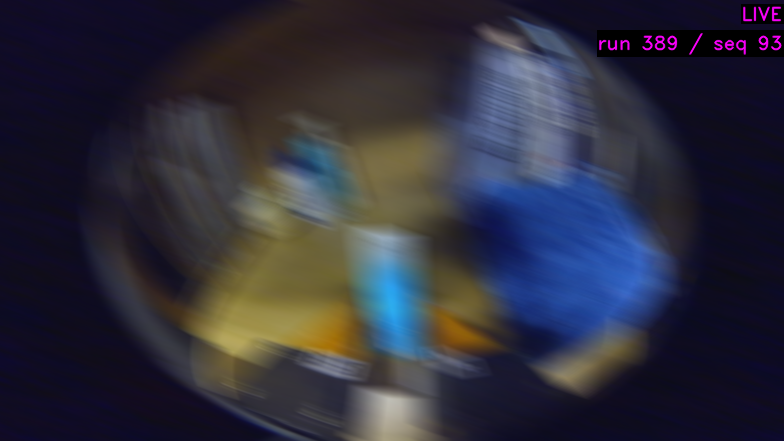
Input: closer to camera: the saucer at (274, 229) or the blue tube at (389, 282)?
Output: The blue tube
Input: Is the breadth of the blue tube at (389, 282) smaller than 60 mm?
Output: Yes
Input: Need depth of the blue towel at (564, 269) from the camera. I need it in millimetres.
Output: Approx. 83 mm
